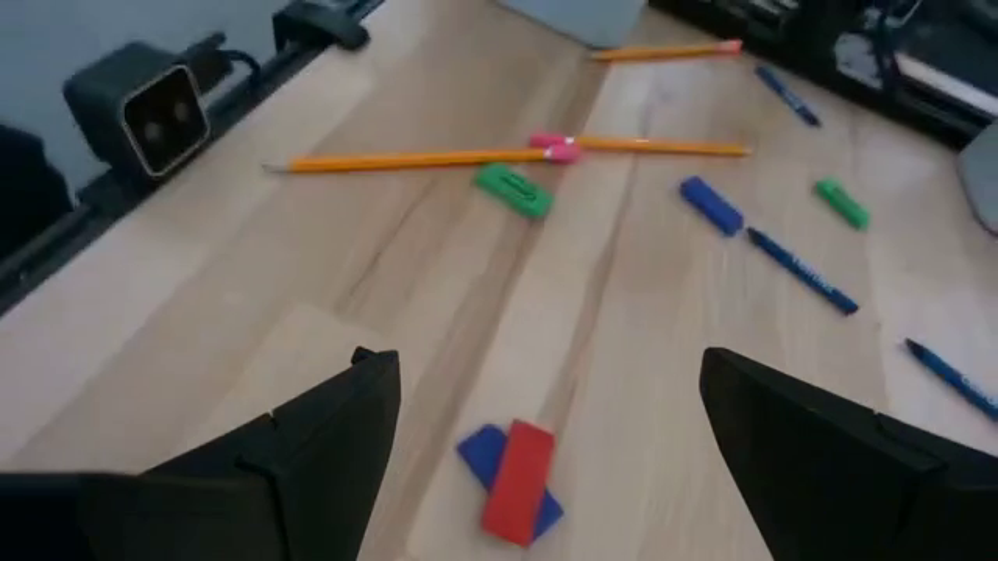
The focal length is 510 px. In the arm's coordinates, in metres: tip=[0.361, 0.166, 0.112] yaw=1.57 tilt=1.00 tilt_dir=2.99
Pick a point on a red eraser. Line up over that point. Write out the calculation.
Red eraser: at (521, 480)
Spot straight below the gripper: (458, 497)
Error right in the image: about 0.024 m
Error up in the image: about 0.006 m
Image right, in the arm's axes = (cos(yaw), sin(yaw)) = (cos(1.57), sin(1.57)) = (0.001, 1.000)
Image up, in the arm's axes = (-sin(yaw), cos(yaw)) = (-1.000, 0.001)
Move = error right * image right + error up * image up = 0.024 * (0.001, 1.000) + 0.006 * (-1.000, 0.001) = (-0.006, 0.024) m
Target = tip + move = (0.361, 0.166) + (-0.006, 0.024) = (0.355, 0.190) m
Length of the move = sqrt((-0.006)^2 + 0.024^2) = 0.025 m
Already lined up (within 0.02 m)? 0.025 >= 0.02, so no
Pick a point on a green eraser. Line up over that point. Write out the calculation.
Green eraser: at (521, 194)
Spot straight below the gripper: (458, 497)
Error right in the image: about 0.028 m
Error up in the image: about 0.174 m
Image right, in the arm's axes = (cos(yaw), sin(yaw)) = (cos(1.57), sin(1.57)) = (0.001, 1.000)
Image up, in the arm's axes = (-sin(yaw), cos(yaw)) = (-1.000, 0.001)
Move = error right * image right + error up * image up = 0.028 * (0.001, 1.000) + 0.174 * (-1.000, 0.001) = (-0.174, 0.028) m
Target = tip + move = (0.361, 0.166) + (-0.174, 0.028) = (0.187, 0.194) m
Length of the move = sqrt((-0.174)^2 + 0.028^2) = 0.176 m
Already lined up (within 0.02 m)? 0.176 >= 0.02, so no
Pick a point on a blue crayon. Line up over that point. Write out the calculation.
Blue crayon: at (764, 242)
Spot straight below the gripper: (458, 497)
Error right in the image: about 0.203 m
Error up in the image: about 0.176 m
Image right, in the arm's axes = (cos(yaw), sin(yaw)) = (cos(1.57), sin(1.57)) = (0.001, 1.000)
Image up, in the arm's axes = (-sin(yaw), cos(yaw)) = (-1.000, 0.001)
Move = error right * image right + error up * image up = 0.203 * (0.001, 1.000) + 0.176 * (-1.000, 0.001) = (-0.176, 0.203) m
Target = tip + move = (0.361, 0.166) + (-0.176, 0.203) = (0.185, 0.369) m
Length of the move = sqrt((-0.176)^2 + 0.203^2) = 0.269 m
Already lined up (within 0.02 m)? 0.269 >= 0.02, so no
